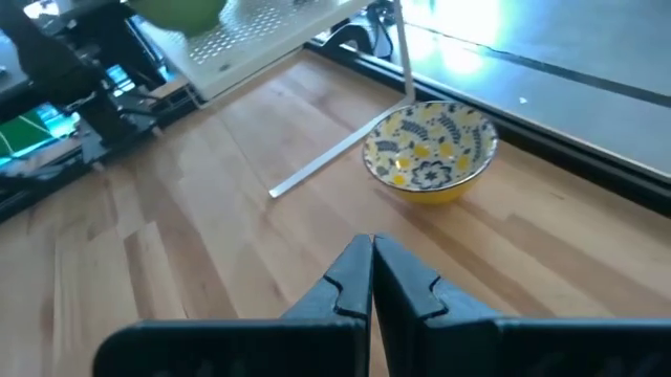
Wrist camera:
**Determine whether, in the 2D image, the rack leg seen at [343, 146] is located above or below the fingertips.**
above

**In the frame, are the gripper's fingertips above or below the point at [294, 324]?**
above

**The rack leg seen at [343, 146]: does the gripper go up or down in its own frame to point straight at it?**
down

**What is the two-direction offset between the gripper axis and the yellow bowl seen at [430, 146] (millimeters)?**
83 right, 28 down

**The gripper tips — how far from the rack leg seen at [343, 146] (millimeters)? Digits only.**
325

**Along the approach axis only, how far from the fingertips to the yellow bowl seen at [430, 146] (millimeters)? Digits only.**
260

